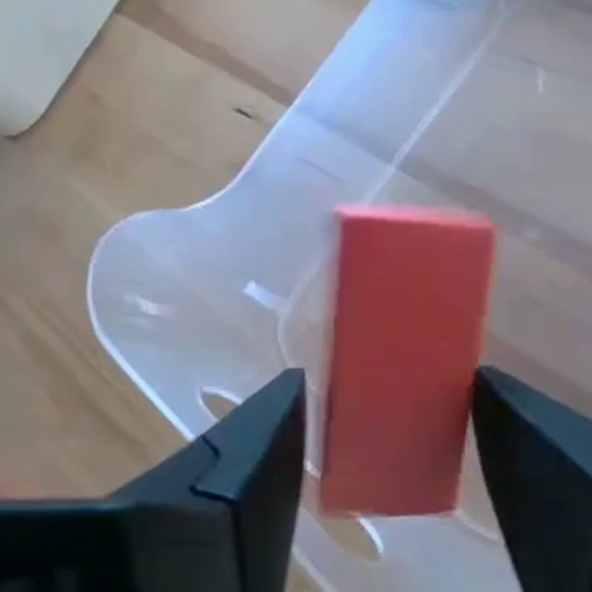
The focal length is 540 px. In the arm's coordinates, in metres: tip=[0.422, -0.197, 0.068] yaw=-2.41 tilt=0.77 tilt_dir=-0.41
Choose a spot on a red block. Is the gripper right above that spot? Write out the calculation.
Red block: at (408, 356)
Spot straight below the gripper: (394, 388)
Gap right in the picture ≈ 0.007 m
Gap up in the picture ≈ 0.003 m
Picture right, in the arm's axes = (cos(yaw), sin(yaw)) = (cos(-2.41), sin(-2.41)) = (-0.744, -0.668)
Picture up, in the arm's axes = (-sin(yaw), cos(yaw)) = (0.668, -0.744)
Move = gap right · picture right + gap up · picture up = 0.007 · (-0.744, -0.668) + 0.003 · (0.668, -0.744) = (-0.003, -0.007) m
Goal = tip + move = (0.422, -0.197) + (-0.003, -0.007) = (0.419, -0.204) m
Length of the move = √((-0.003)² + (-0.007)²) = 0.008 m
Lined up (within 0.02 m)? 0.008 < 0.02, so yes
